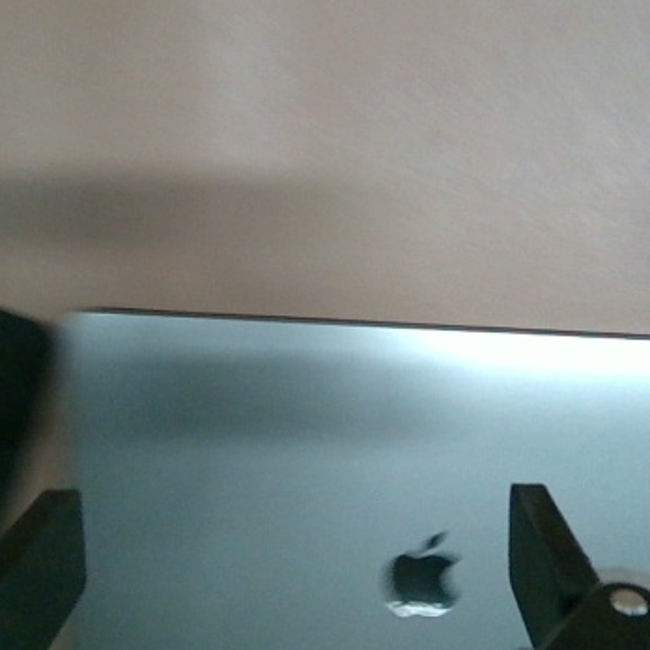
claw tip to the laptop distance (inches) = 6.1
